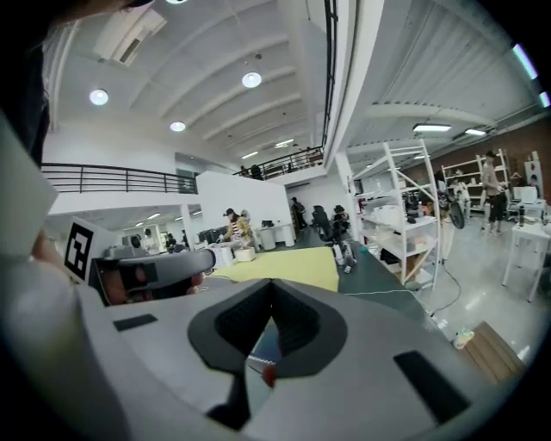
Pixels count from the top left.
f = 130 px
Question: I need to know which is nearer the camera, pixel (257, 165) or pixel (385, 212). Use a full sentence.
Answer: Pixel (257, 165) and pixel (385, 212) differ in depth, and the closer of them is pixel (385, 212).

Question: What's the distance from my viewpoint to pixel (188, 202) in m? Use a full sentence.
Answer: Along the camera's viewing axis, pixel (188, 202) is 5.09 meters out.

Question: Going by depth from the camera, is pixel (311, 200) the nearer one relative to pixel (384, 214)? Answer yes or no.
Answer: No.

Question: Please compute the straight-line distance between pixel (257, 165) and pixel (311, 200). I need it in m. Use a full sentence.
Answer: Between pixel (257, 165) and pixel (311, 200), the distance is 3.36 meters.

